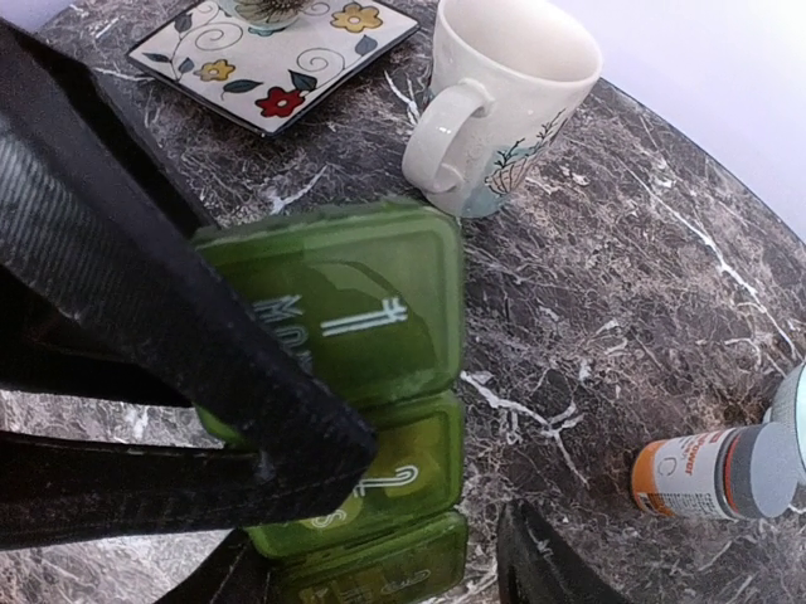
So, the flowered square plate @ (x=256, y=76) or the bottle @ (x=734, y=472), which would you say is farther from the gripper's fingertips?
Answer:
The flowered square plate
Please say which is closer to the gripper's fingertips: the green pill box @ (x=412, y=481) or the cream mug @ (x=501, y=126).
Answer:
The green pill box
